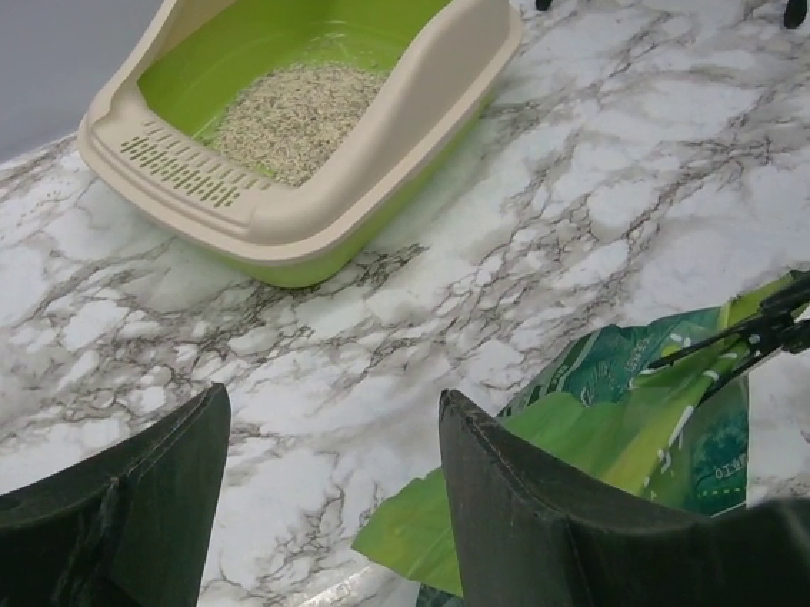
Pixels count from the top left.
Q1. How far left or right of the fingertips is the litter box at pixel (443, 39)? Use m.
A1. Approximately 0.069 meters to the right.

Q2. how far forward must the claw go to be level with the green bag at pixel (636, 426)
Use m.
A2. Roughly 0.032 meters.

Q3. How far ahead of the fingertips is the litter box, measured along the gripper's pointing direction? Use m.
A3. Something like 0.338 meters.

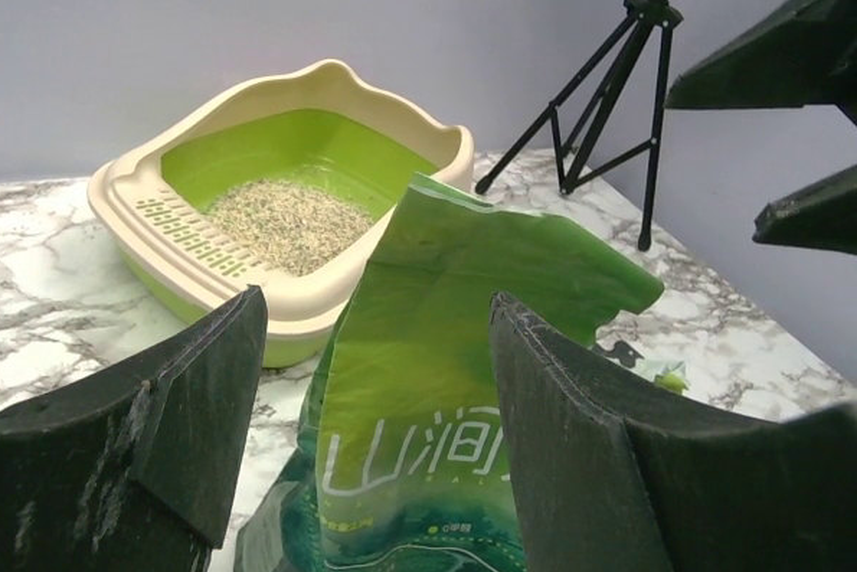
Q4. How far left or right of the fingertips is the green bag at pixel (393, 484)? Use m.
A4. Approximately 0.004 meters to the right.

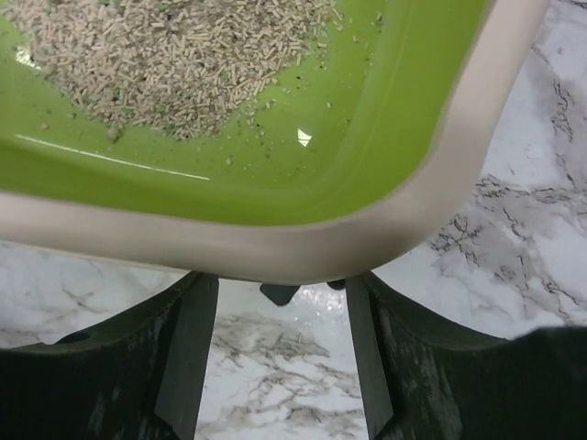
Q5. How far left or right of the fingertips is the litter box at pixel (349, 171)? Use m.
A5. Approximately 0.039 meters to the right.

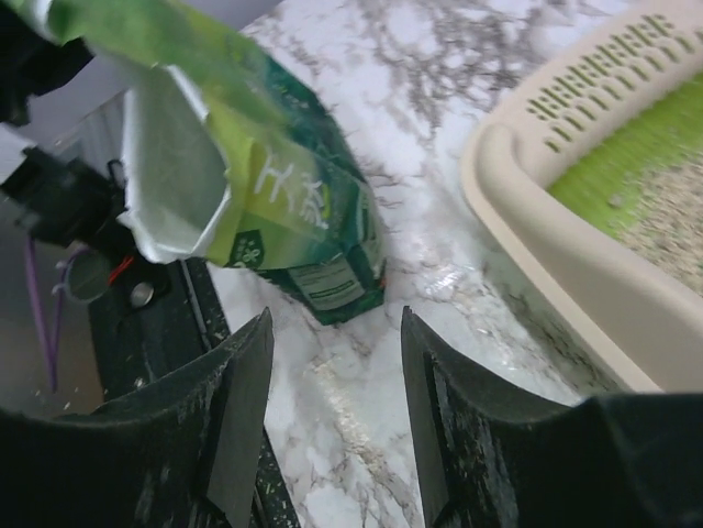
Q6. How far left or right of the fingertips is the litter box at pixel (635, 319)? Use m.
A6. Approximately 0.155 meters to the right.

